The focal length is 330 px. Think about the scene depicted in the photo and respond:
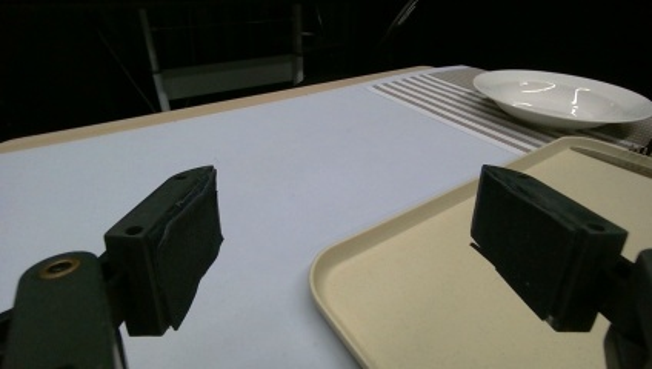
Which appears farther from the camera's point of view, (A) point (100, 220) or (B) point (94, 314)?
(A) point (100, 220)

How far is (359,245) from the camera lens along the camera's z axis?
9.12 inches

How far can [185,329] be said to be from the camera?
0.609ft

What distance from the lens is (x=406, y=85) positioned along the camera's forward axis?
0.566 m

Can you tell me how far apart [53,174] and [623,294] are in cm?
40.8

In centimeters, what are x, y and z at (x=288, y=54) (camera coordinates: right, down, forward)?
(-19.8, -71.2, 182.9)

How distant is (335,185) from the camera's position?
31.1 centimetres

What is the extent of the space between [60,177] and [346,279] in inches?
11.45

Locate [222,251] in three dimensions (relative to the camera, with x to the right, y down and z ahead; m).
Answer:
(-0.073, 0.048, 0.238)

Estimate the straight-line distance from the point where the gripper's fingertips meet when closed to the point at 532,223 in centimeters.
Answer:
5.1

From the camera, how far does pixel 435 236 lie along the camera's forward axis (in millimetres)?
249

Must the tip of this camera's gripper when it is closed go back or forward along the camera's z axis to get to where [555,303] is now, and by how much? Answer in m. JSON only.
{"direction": "back", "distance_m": 0.038}

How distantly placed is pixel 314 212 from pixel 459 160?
0.582 feet

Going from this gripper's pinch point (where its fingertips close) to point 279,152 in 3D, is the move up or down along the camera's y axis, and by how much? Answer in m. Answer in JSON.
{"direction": "up", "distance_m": 0.040}

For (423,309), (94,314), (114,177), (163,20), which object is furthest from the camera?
(163,20)

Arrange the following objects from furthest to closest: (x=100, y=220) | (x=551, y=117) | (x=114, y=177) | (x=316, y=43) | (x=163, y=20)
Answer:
(x=316, y=43) → (x=163, y=20) → (x=551, y=117) → (x=114, y=177) → (x=100, y=220)

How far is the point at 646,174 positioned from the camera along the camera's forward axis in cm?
32.8

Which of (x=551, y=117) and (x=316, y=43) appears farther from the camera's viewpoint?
(x=316, y=43)

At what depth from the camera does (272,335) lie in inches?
7.23

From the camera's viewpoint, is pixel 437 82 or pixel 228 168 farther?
pixel 437 82

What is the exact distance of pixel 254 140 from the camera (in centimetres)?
38.7

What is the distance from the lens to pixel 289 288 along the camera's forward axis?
211mm

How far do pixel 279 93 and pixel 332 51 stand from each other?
157.1cm

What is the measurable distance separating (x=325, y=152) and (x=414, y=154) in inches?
3.84

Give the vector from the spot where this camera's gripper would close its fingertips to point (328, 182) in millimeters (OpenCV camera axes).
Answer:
(-7, -8, 203)

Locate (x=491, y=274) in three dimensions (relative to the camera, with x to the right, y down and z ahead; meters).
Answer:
(0.110, 0.060, 0.219)

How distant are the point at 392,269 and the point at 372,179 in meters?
0.117
